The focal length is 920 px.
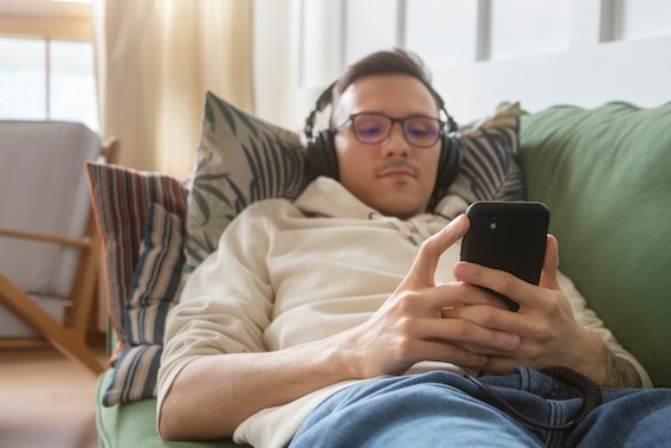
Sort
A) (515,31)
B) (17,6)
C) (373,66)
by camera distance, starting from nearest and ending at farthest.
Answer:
(373,66) → (515,31) → (17,6)

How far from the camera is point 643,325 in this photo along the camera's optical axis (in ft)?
4.06

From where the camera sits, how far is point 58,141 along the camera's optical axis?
2.91 meters

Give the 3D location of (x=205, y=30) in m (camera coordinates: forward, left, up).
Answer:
(3.45, 0.49, 0.73)

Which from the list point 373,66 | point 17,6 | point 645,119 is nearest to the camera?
point 645,119

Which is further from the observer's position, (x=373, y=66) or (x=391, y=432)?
(x=373, y=66)

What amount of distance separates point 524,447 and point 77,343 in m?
2.04

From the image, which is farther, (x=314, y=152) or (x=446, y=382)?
(x=314, y=152)

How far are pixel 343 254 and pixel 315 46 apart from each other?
2.17 meters

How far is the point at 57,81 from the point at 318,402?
3035 mm

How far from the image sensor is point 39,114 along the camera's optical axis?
12.3 feet

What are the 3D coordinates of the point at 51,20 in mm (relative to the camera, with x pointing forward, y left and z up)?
(3668, 1138, 813)

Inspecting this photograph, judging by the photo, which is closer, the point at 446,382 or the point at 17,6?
the point at 446,382

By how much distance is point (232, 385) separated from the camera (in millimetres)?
1159

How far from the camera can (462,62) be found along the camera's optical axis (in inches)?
93.3

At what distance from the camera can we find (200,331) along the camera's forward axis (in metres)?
1.26

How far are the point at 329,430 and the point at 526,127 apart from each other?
1020mm

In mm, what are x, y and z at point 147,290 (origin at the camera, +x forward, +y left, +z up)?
(1655, 340, -121)

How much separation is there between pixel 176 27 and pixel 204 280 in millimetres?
2168

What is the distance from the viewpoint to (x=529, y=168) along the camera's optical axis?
64.7 inches

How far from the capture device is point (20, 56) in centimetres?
369

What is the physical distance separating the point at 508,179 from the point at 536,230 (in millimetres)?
624

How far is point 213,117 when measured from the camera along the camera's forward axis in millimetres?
1715
